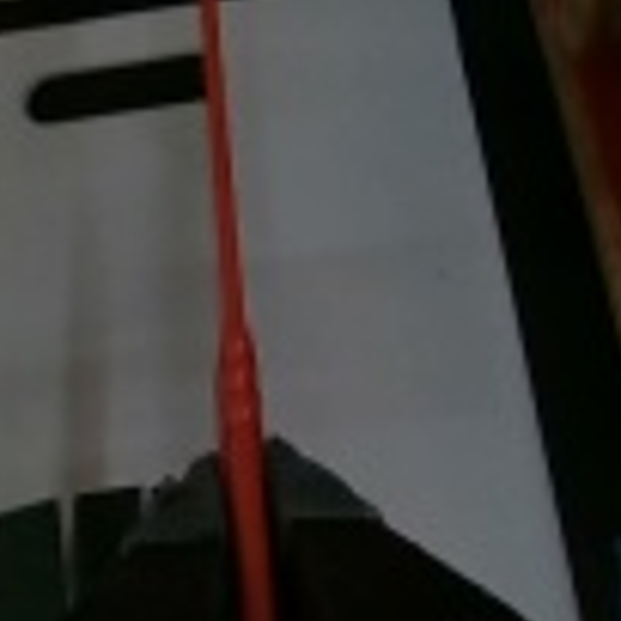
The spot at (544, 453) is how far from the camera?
12.6 in
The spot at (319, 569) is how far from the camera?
3.9 in
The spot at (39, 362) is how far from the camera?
13.1 in
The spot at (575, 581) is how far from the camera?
11.7 in
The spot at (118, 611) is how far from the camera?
3.7 in
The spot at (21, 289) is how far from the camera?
13.7 in
